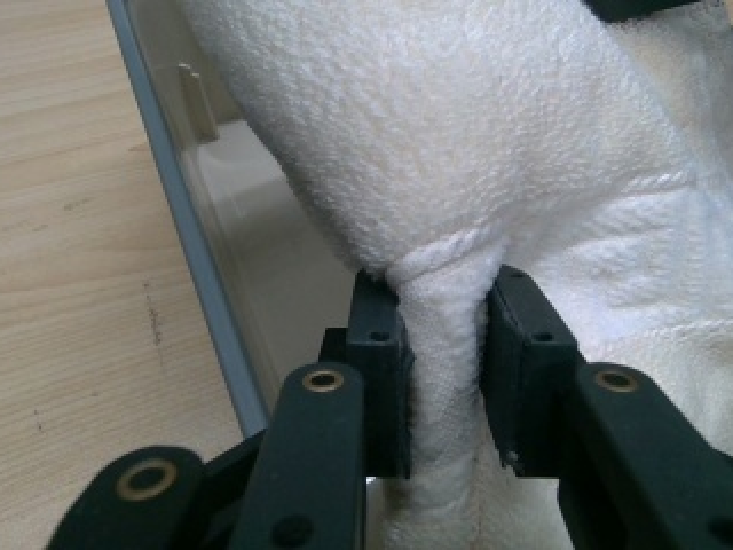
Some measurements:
<question>how far away is the spot at (243, 65) from the camera in this shot
a) 0.36m
b) 0.08m
c) 0.17m</question>
<answer>b</answer>
<question>The spot at (198, 65) or the spot at (511, 108): which one is nearer the camera?
a) the spot at (511, 108)
b) the spot at (198, 65)</question>
<answer>a</answer>
<question>If I'm looking through this camera, how far away is the spot at (205, 159)?
a) 0.40m
b) 0.66m
c) 0.24m</question>
<answer>c</answer>
<question>Between the spot at (243, 65) and the spot at (525, 51), how far is it?
a) 0.05m
b) 0.11m</question>
<answer>a</answer>
<question>does the spot at (525, 51) sit further than 0.2m away from the lens
a) Yes
b) No</question>
<answer>b</answer>
